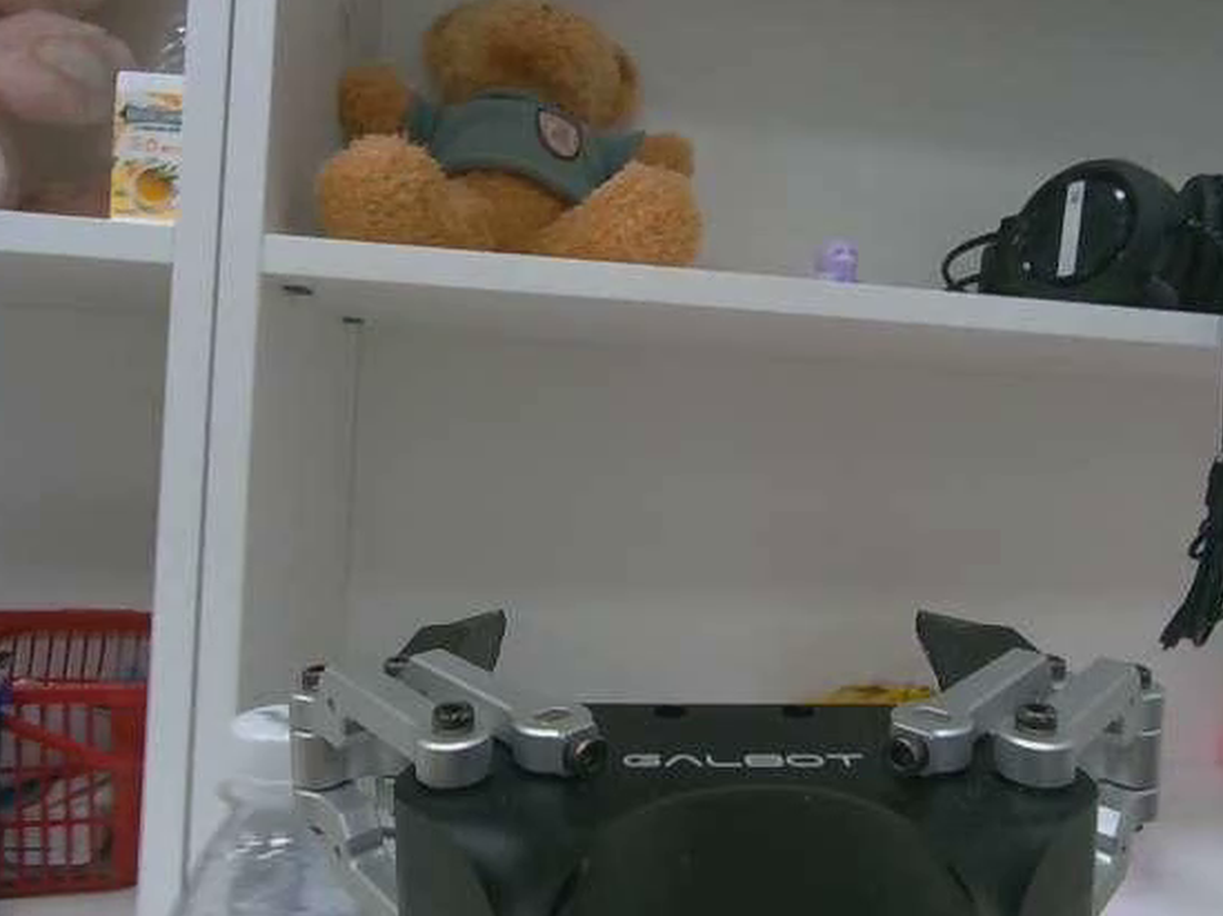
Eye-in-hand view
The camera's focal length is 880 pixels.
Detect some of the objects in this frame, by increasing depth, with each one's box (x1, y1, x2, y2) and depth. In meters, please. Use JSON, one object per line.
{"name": "yellow object", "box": [111, 71, 182, 225], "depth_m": 0.421}
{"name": "small purple toy", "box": [814, 238, 858, 282], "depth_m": 0.533}

